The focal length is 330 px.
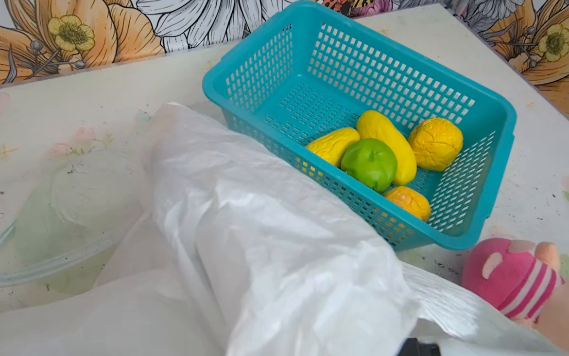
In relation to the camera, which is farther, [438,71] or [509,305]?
[438,71]

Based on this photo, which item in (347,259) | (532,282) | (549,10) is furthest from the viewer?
(549,10)

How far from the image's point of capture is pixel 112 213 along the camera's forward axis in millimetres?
403

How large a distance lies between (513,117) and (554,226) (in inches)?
7.13

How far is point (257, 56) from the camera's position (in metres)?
0.48

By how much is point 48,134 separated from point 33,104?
0.213 ft

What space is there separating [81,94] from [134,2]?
0.525ft

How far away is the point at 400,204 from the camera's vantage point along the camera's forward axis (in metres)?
0.41

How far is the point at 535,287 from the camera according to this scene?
14.58 inches

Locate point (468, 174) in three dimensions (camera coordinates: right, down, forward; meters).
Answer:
(0.238, -0.002, 0.443)

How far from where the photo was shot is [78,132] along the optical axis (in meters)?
0.46

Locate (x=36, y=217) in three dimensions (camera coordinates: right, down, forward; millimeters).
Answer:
(-306, 46, 384)

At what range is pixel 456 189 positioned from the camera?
0.44 metres

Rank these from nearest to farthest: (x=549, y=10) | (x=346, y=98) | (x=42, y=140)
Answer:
(x=42, y=140) → (x=346, y=98) → (x=549, y=10)

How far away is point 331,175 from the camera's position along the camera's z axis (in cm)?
36.1

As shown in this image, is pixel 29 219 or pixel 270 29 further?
pixel 270 29

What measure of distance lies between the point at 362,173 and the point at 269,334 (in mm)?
378

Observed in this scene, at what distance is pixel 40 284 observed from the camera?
34.4 centimetres

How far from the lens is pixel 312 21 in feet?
1.78

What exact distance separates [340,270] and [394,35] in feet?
2.43

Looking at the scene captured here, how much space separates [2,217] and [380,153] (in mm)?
474

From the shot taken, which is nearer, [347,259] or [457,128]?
[347,259]

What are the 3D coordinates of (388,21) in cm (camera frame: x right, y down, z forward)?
(22.2, -31.2, 74.3)
